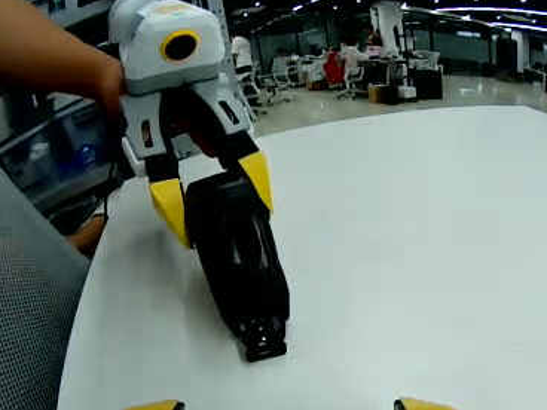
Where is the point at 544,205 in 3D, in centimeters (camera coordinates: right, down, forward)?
(29.8, -1.4, 25.3)

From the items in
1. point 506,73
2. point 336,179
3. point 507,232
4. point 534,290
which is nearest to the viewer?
point 534,290

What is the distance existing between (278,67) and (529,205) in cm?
621.2

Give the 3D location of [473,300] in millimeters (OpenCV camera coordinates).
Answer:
(133, 59, 171)

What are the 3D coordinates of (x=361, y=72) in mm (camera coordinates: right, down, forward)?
(1335, -2136, 4507)

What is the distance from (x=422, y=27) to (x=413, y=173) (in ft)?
20.895

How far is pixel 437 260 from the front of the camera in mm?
214

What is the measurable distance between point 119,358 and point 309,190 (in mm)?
259

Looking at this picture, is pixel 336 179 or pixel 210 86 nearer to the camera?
pixel 210 86

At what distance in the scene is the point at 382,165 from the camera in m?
0.391

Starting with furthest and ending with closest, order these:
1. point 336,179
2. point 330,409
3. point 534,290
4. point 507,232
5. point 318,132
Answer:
point 318,132 > point 336,179 > point 507,232 > point 534,290 > point 330,409

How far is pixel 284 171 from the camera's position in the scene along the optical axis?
420 millimetres

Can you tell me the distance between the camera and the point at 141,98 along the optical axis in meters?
0.226

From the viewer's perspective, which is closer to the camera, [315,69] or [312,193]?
[312,193]

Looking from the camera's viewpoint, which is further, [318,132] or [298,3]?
[298,3]

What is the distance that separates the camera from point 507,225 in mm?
235

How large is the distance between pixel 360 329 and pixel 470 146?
0.408 meters

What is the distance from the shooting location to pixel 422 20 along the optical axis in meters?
4.891

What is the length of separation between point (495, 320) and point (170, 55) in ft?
0.923

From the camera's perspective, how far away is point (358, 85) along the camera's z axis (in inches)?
182.92

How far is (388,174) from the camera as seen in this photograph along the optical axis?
0.364 meters

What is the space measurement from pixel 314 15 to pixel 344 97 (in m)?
2.332

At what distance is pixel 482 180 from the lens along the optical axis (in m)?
0.321
